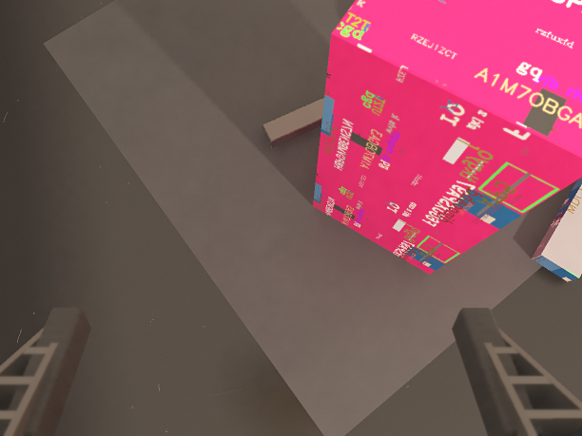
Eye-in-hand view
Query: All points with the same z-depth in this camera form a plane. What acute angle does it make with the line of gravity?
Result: 73°
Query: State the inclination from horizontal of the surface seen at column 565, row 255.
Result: 0°
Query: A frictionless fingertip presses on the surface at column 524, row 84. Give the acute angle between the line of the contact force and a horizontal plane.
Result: 90°
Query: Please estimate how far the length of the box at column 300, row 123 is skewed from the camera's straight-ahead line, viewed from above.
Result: 66°
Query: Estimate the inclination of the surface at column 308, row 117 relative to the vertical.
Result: 89°
